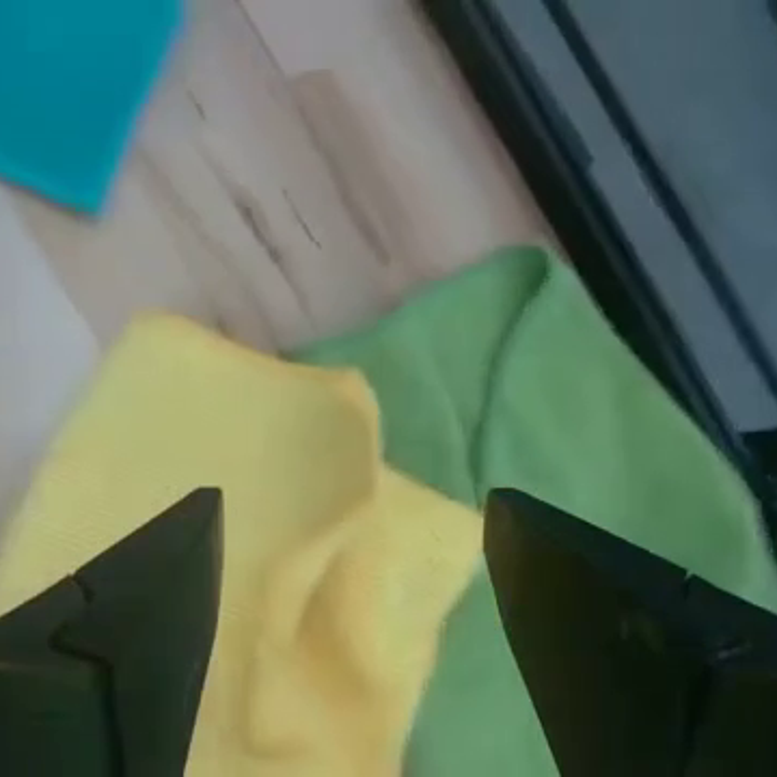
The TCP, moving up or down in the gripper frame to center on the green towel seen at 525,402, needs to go 5.6 cm down.
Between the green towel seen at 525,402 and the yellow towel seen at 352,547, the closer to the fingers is the yellow towel.
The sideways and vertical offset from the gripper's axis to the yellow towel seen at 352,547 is 0.9 cm to the right and 7.0 cm down.
